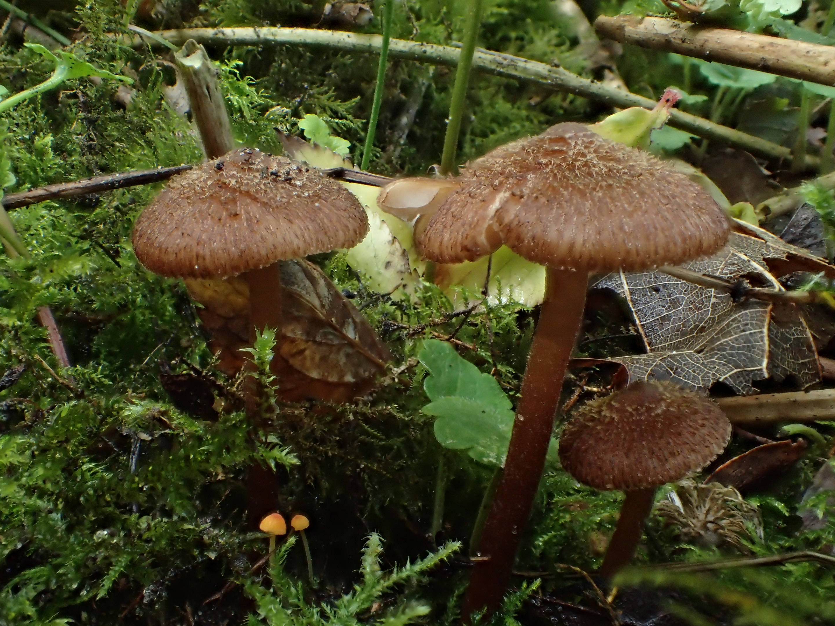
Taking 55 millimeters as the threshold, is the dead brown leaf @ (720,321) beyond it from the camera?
yes

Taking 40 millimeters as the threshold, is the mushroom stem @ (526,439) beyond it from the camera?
yes

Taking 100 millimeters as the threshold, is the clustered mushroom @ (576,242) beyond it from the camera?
no

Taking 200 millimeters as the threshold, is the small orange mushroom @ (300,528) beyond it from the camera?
no

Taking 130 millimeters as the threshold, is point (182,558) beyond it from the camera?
no

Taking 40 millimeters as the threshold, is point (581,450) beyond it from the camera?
yes

